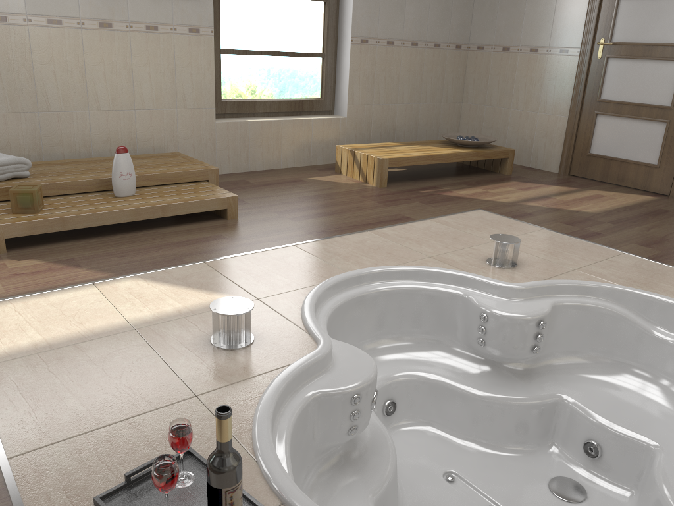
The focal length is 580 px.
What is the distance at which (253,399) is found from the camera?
66.8 inches

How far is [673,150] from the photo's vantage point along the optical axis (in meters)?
4.49

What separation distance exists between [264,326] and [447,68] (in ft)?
14.3

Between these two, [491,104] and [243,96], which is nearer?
[243,96]

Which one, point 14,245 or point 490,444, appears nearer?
point 490,444

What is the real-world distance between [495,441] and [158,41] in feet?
10.8

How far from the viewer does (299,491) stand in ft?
4.35

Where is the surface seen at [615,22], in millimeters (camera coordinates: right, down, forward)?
(2235, -1849, 4692)

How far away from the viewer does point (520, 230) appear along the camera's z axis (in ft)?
11.4

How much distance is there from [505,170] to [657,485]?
3.42 m

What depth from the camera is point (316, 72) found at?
5033mm

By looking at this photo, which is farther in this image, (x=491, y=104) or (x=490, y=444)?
(x=491, y=104)

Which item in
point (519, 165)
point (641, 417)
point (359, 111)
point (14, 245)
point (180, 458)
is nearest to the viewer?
point (180, 458)

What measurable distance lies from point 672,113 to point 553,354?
2.80 m

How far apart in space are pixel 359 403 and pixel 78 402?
85 cm

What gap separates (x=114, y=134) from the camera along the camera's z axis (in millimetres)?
3966

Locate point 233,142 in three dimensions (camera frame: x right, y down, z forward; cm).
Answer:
(-81, -86, 453)

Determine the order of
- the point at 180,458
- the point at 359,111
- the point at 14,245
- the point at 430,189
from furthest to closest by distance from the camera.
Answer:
the point at 359,111 > the point at 430,189 > the point at 14,245 > the point at 180,458

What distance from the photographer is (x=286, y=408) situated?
1743mm

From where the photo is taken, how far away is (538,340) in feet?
8.20

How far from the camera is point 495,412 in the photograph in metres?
2.50

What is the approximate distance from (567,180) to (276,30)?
2.74m

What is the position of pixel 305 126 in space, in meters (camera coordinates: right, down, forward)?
(-0.27, -1.06, 4.90)
